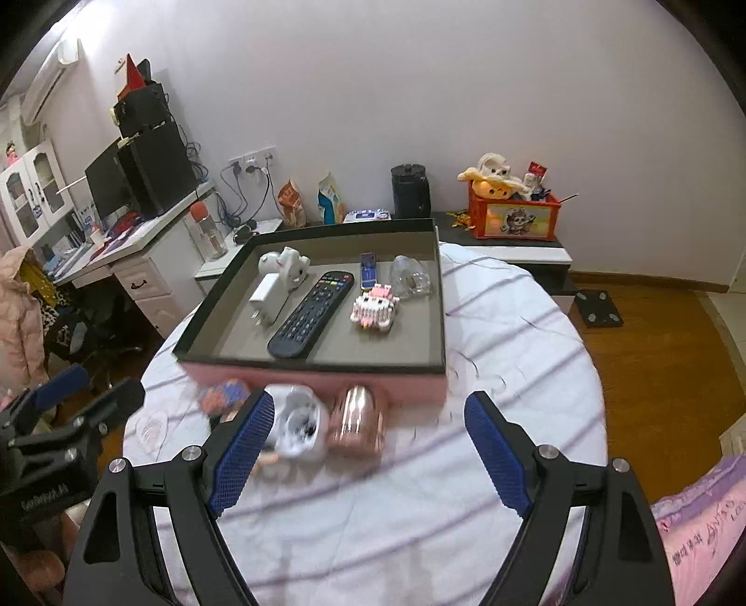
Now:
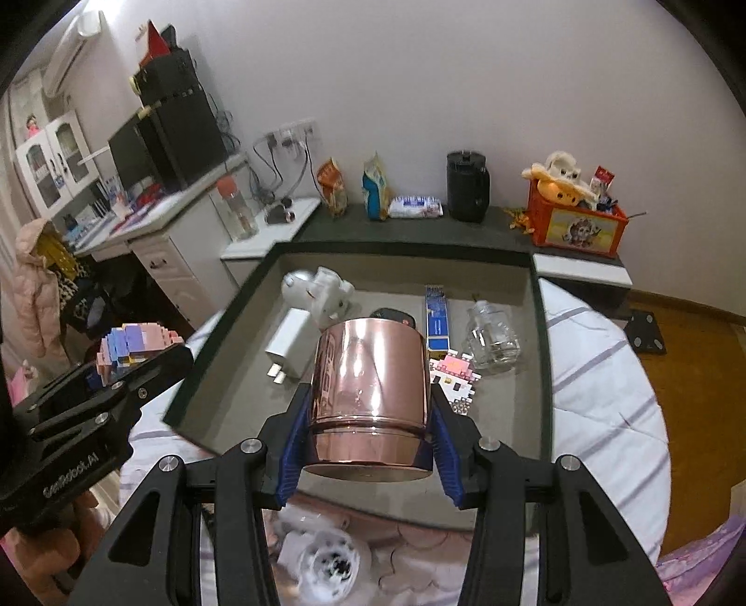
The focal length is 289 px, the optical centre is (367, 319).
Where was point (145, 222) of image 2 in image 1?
[126, 245]
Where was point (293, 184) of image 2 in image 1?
[257, 208]
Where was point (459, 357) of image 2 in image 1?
[383, 287]
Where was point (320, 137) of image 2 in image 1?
[280, 163]
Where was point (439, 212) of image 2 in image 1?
[387, 219]
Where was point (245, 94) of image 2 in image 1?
[211, 125]
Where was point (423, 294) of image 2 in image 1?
[360, 261]
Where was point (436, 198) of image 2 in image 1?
[385, 210]
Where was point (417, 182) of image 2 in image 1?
[368, 198]
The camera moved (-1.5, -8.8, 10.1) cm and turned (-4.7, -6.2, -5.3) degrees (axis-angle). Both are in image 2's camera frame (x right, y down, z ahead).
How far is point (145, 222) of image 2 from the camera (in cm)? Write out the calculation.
Match in image 1: (126, 245)
Lens distortion: too large to triangulate
Depth ~ 73.4 cm
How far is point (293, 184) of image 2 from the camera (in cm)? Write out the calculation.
Match in image 1: (257, 208)
Lens distortion: too large to triangulate
Depth ~ 111.0 cm
